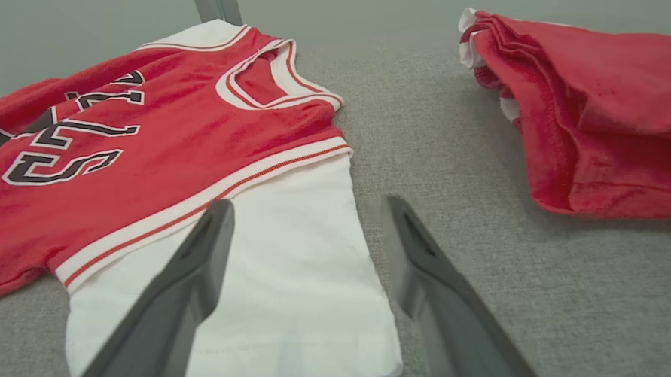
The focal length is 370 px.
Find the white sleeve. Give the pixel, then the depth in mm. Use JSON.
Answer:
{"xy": [279, 286], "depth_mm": 159}

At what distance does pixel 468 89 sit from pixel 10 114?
0.342 metres

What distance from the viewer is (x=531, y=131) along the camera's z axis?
0.173 meters

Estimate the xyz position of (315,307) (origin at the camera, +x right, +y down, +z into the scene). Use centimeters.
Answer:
(-0.8, 4.8, 15.1)

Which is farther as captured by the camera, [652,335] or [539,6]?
[539,6]

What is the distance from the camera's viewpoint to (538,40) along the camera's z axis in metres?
0.181

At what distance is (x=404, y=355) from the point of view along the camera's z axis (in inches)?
5.80

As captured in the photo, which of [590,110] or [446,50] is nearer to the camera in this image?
[590,110]

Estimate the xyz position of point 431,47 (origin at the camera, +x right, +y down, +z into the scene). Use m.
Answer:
(0.087, -0.128, 0.345)

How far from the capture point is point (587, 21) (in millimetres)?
387

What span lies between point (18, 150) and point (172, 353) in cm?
24.4

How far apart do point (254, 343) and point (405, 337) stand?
0.059m

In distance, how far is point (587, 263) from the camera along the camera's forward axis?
17.0 cm

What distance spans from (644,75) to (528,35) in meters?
0.052

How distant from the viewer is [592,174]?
6.43 inches

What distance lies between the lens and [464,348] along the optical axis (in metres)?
0.070

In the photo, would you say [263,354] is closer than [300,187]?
Yes

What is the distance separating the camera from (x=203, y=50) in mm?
369
